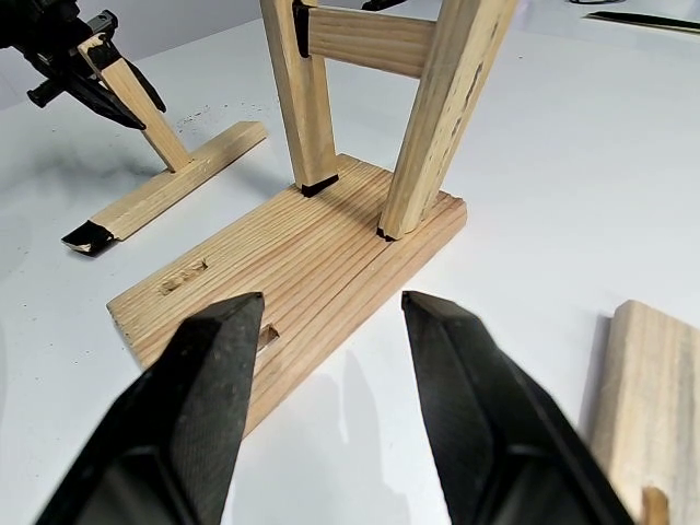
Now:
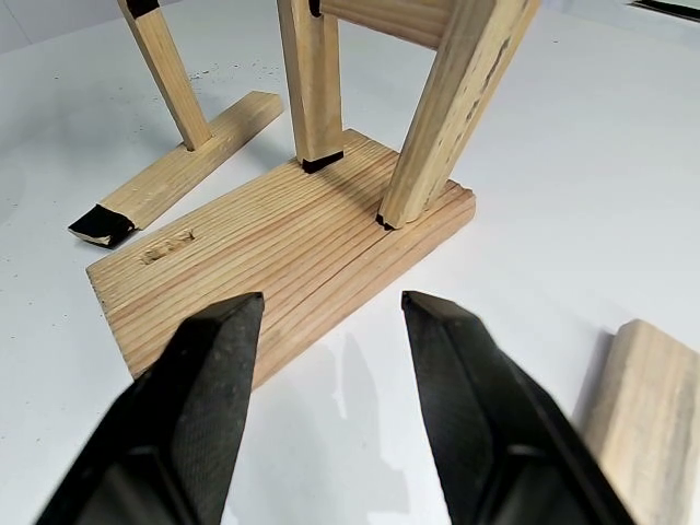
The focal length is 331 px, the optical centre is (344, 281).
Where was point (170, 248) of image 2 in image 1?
[185, 278]
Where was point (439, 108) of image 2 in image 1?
[426, 128]
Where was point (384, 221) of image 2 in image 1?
[384, 233]
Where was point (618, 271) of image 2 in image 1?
[606, 260]
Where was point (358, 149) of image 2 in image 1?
[351, 171]
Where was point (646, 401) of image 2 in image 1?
[649, 374]
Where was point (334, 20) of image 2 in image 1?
[321, 59]
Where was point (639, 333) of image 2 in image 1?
[633, 312]
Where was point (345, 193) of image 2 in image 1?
[344, 211]
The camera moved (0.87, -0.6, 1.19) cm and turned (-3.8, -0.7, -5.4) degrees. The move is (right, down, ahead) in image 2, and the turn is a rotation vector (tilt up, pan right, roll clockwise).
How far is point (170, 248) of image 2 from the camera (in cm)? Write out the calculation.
In image 1: (185, 278)
Lens distortion: small
With the camera's turn undone = (185, 278) rotated by (3.8, 0.7, 5.4) degrees = (191, 241)
Parallax in x = 191 − 170 = 21 px
Pixels from centre = 191 − 344 = -153 px
Depth = (focal length × move right − pixels from centre × move ahead) / parallax = (331 × 0.87 − (-153) × 1.19) / 21 = (287.97 − (-182.07)) / 21 = 470.04 / 21 = 22.4 cm
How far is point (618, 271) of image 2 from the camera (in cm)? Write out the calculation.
In image 1: (606, 260)
Lens distortion: small
With the camera's turn undone = (606, 260) rotated by (3.8, 0.7, 5.4) degrees = (616, 263)
Parallax in y = 263 − 271 = -8 px, too small to triangulate
Depth by eye ≈ 20.6 cm
